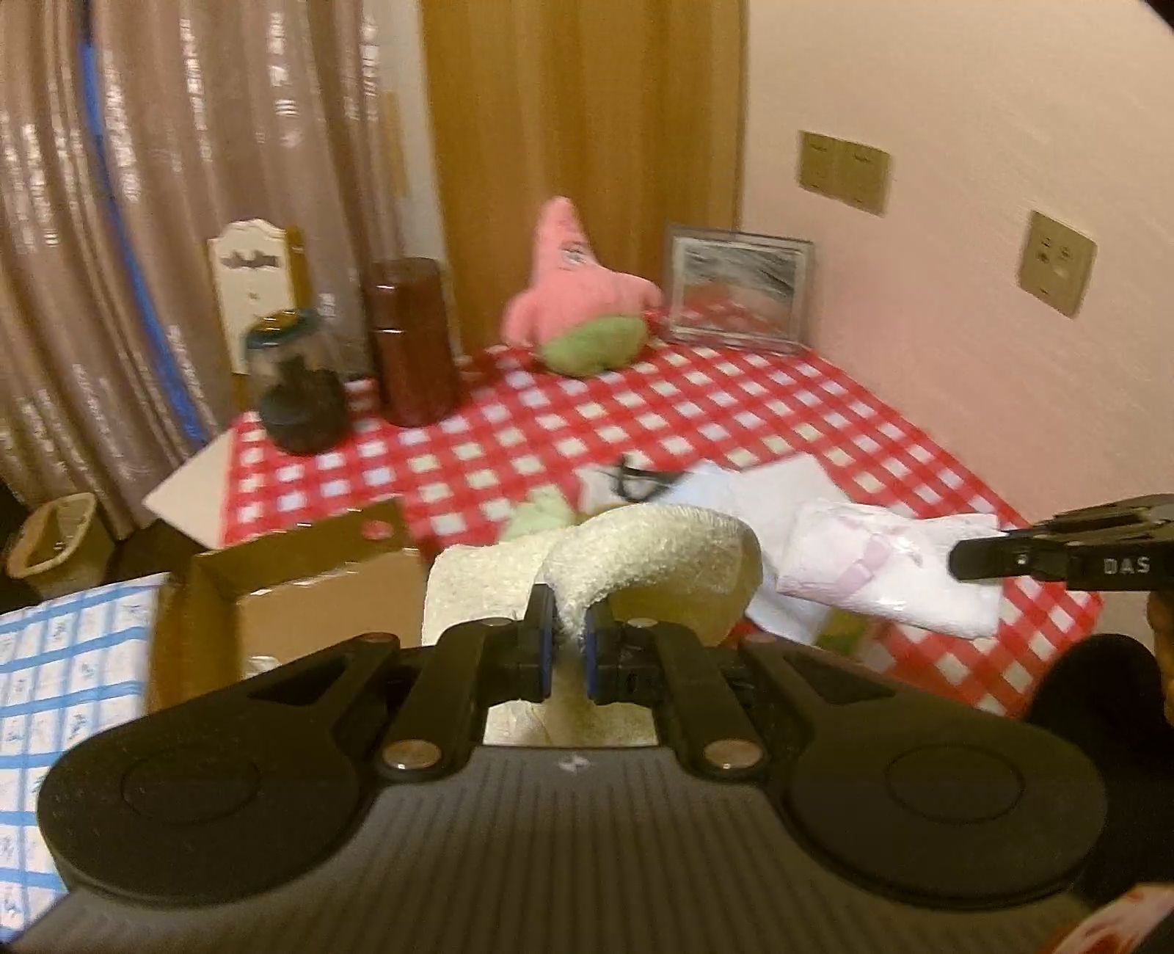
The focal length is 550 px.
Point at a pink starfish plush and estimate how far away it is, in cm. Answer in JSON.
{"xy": [580, 310], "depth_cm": 69.1}
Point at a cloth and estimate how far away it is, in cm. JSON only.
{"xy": [874, 561], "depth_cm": 23.9}
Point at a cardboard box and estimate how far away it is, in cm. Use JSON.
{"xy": [258, 604], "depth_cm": 46.0}
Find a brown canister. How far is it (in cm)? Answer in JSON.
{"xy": [417, 372], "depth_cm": 65.2}
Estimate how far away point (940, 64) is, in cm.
39.9
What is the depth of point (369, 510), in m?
0.485
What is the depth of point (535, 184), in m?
0.714
